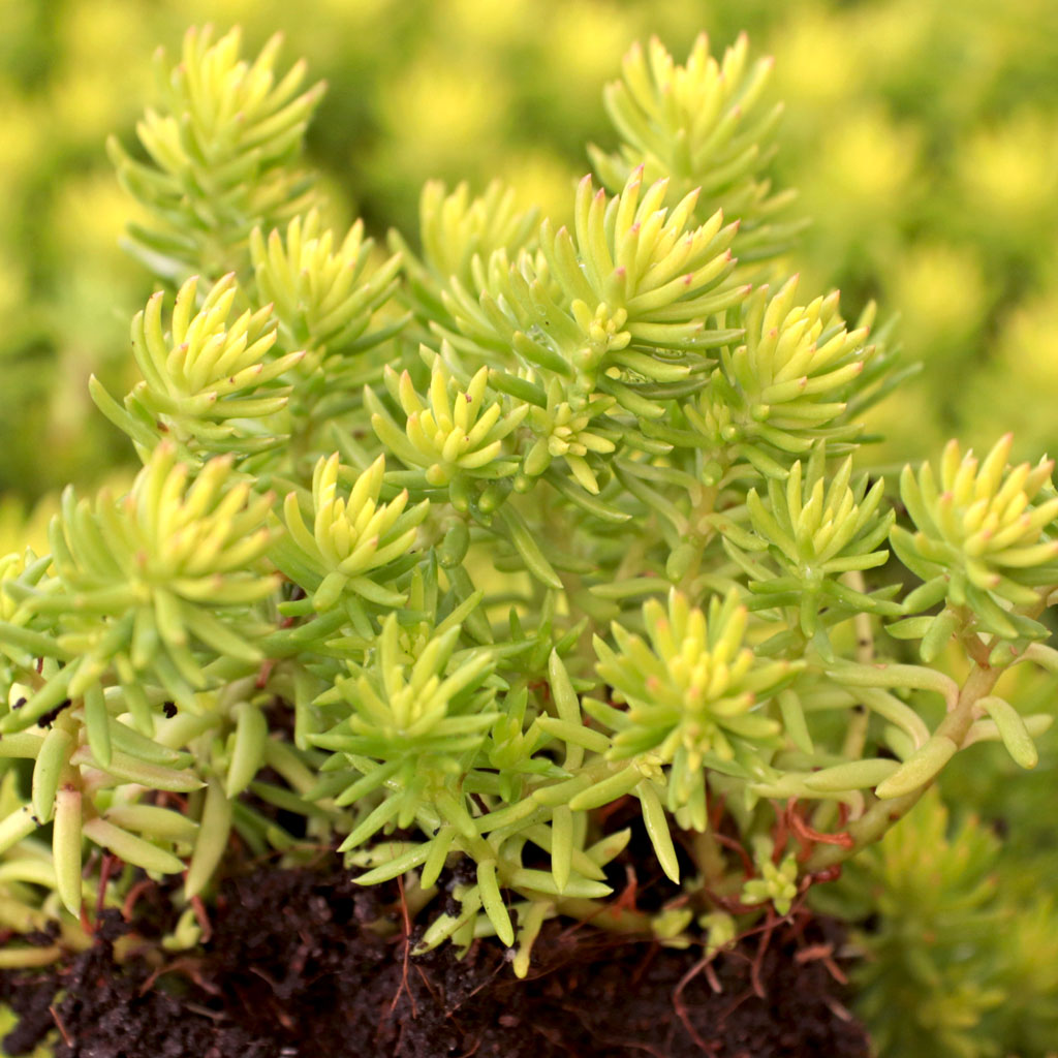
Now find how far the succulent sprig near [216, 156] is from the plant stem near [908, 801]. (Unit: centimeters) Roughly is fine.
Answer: 12cm
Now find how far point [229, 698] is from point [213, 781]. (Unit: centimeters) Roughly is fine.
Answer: 1cm
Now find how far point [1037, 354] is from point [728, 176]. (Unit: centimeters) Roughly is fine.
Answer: 10cm
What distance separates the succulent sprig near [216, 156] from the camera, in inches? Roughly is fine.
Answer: 10in
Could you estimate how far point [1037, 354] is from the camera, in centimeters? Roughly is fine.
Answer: 32cm
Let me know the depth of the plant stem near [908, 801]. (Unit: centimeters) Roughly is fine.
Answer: 22cm
